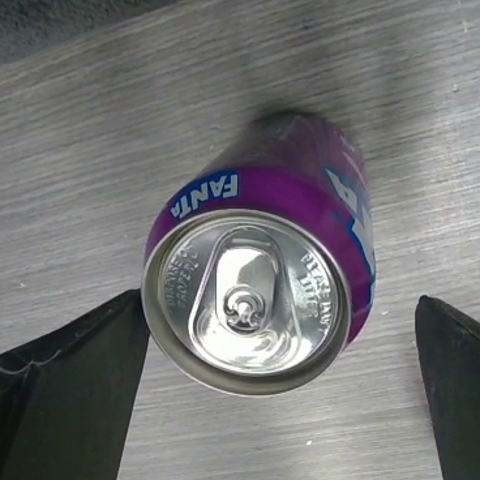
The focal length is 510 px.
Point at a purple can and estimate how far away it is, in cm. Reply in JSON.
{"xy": [261, 268], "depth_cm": 12.3}
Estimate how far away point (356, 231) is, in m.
0.133
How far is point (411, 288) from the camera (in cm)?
24.6
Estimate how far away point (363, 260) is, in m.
0.131
